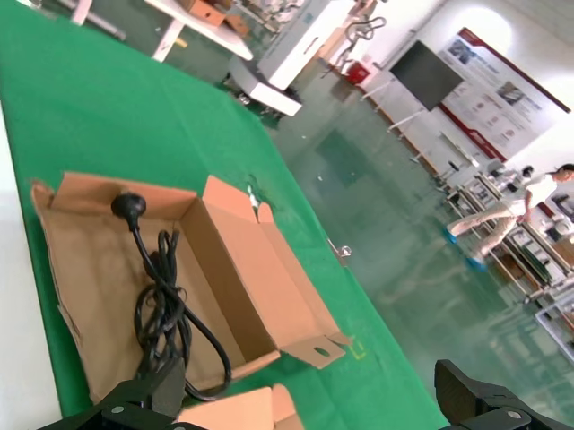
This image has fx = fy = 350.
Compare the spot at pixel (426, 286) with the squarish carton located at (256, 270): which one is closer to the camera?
the squarish carton located at (256, 270)
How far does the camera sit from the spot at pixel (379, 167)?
5.12 m
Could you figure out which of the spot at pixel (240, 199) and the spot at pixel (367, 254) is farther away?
the spot at pixel (367, 254)
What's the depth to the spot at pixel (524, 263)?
5.36 m
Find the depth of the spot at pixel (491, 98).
5.87 m
